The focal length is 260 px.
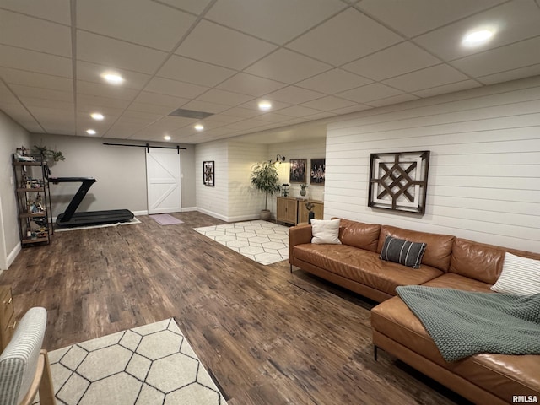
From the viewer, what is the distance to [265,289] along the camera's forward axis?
3.46 meters

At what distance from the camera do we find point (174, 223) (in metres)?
7.53

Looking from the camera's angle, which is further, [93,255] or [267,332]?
[93,255]

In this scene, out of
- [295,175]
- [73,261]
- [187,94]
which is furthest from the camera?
[295,175]

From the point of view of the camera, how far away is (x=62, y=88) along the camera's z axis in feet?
9.73

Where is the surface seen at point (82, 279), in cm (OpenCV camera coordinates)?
(-267, 110, 370)

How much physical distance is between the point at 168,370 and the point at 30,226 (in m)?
6.02

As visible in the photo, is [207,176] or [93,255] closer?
[93,255]

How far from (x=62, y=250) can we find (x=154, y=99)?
3.70 meters

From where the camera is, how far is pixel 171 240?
5766 millimetres

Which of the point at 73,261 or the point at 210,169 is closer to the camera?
the point at 73,261

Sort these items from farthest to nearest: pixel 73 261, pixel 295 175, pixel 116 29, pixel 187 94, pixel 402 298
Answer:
pixel 295 175
pixel 73 261
pixel 187 94
pixel 402 298
pixel 116 29

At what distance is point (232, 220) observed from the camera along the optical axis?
7824mm

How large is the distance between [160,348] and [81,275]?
2.40 metres

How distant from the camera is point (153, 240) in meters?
5.76

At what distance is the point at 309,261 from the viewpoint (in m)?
3.64

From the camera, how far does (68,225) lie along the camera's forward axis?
6656mm

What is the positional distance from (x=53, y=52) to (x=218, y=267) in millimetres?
3228

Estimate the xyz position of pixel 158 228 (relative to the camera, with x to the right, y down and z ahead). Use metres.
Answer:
(-2.96, 0.68, 6.89)

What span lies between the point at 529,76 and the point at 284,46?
2486 mm

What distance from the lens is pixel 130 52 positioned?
2.08 m

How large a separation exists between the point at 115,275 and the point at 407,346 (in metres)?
3.84

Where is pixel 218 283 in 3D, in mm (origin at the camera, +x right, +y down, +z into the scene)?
(-722, 1132, 3613)
